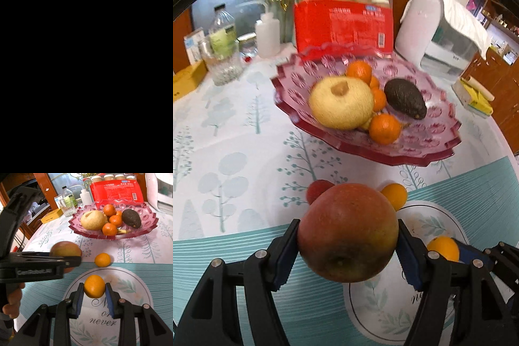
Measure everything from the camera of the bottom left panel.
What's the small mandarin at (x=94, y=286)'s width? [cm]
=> Looks like 3.1 centimetres.
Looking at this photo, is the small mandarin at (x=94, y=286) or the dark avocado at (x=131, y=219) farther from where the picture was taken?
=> I think the dark avocado.
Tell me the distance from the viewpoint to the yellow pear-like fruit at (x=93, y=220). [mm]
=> 193 millimetres from the camera.
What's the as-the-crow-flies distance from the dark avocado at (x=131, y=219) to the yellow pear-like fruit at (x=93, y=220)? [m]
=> Estimated: 0.110 metres.
